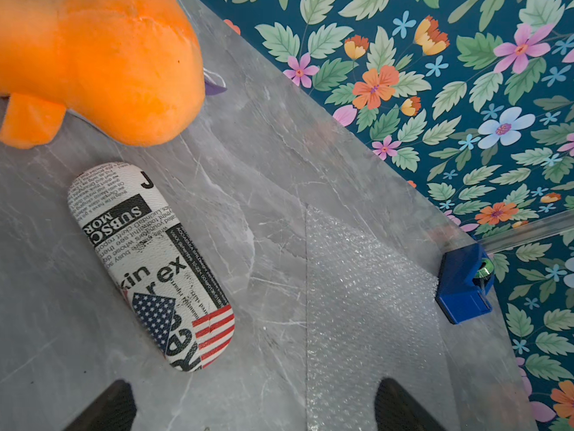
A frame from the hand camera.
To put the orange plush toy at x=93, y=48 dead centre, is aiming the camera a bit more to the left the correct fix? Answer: yes
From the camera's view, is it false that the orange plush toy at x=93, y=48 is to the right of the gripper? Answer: yes
